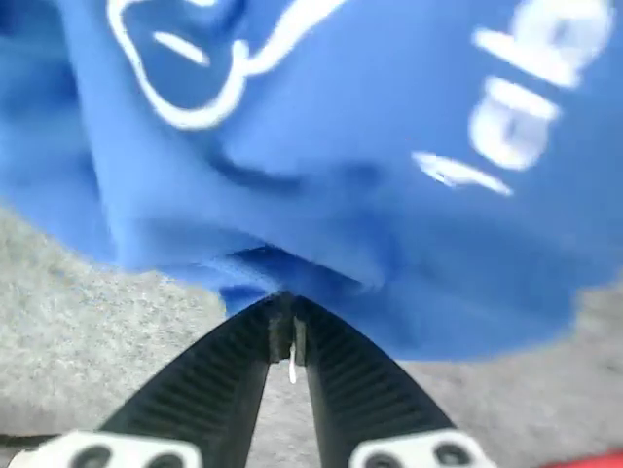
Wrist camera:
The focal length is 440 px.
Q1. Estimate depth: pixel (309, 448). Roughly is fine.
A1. 24 cm.

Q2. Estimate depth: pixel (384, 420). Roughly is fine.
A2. 8 cm.

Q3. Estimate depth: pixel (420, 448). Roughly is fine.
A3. 8 cm.

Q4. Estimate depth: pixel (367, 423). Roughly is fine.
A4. 8 cm.

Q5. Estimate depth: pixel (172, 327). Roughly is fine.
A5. 20 cm.

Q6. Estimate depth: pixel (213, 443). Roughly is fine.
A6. 8 cm.

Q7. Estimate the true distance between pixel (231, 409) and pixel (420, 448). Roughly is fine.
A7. 4 cm.

